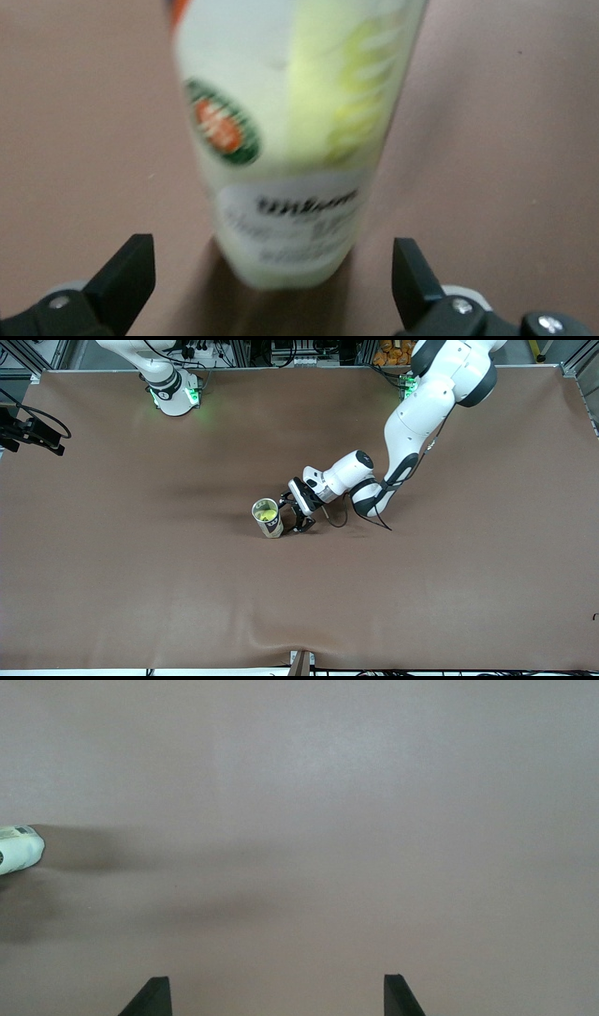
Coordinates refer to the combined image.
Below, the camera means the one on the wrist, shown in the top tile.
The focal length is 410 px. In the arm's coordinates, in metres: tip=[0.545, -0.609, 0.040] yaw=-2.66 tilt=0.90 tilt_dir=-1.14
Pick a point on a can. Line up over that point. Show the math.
Can: pixel (297, 63)
Spot straight below the gripper: (274, 261)
Error right in the picture ≈ 0.005 m
Error up in the picture ≈ 0.001 m
Picture right, in the arm's axes = (cos(yaw), sin(yaw)) = (cos(-2.66), sin(-2.66)) = (-0.886, -0.463)
Picture up, in the arm's axes = (-sin(yaw), cos(yaw)) = (0.463, -0.886)
Move = error right × picture right + error up × picture up = 0.005 × (-0.886, -0.463) + 0.001 × (0.463, -0.886) = (-0.004, -0.003) m
Target = tip + move = (0.545, -0.609) + (-0.004, -0.003) = (0.541, -0.612) m
Distance to move = √((-0.004)² + (-0.003)²) = 0.005 m
Lined up to begin with (within 0.02 m)? 0.005 < 0.02, so yes
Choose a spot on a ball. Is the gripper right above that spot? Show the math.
Ball: pixel (345, 77)
Spot straight below the gripper: (274, 261)
Error right in the picture ≈ 0.017 m
Error up in the picture ≈ 0.002 m
Picture right, in the arm's axes = (cos(yaw), sin(yaw)) = (cos(-2.66), sin(-2.66)) = (-0.886, -0.463)
Picture up, in the arm's axes = (-sin(yaw), cos(yaw)) = (0.463, -0.886)
Move = error right × picture right + error up × picture up = 0.017 × (-0.886, -0.463) + 0.002 × (0.463, -0.886) = (-0.014, -0.010) m
Target = tip + move = (0.545, -0.609) + (-0.014, -0.010) = (0.531, -0.619) m
Distance to move = √((-0.014)² + (-0.010)²) = 0.017 m
Lined up (within 0.02 m)? 0.017 < 0.02, so yes
